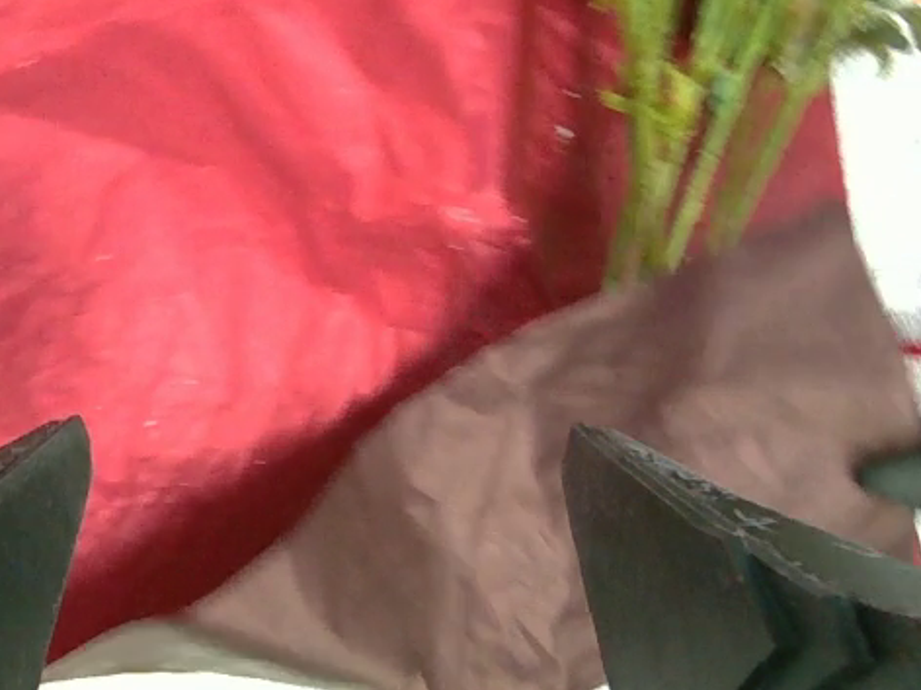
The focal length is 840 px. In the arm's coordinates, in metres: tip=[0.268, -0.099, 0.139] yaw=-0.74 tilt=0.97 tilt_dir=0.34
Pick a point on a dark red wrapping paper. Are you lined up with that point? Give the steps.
Dark red wrapping paper: at (108, 145)
Going straight down, the gripper lands at: (87, 378)
Gap right in the picture ≈ 0.004 m
Gap up in the picture ≈ 0.071 m
Picture right, in the arm's axes = (cos(yaw), sin(yaw)) = (cos(-0.74), sin(-0.74)) = (0.738, -0.674)
Picture up, in the arm's axes = (-sin(yaw), cos(yaw)) = (0.674, 0.738)
Move = gap right × picture right + gap up × picture up = 0.004 × (0.738, -0.674) + 0.071 × (0.674, 0.738) = (0.051, 0.050) m
Target = tip + move = (0.268, -0.099) + (0.051, 0.050) = (0.319, -0.049) m
Length of the move = √(0.051² + 0.050²) = 0.071 m
Lined up (within 0.02 m)? 0.071 ≥ 0.02, so no
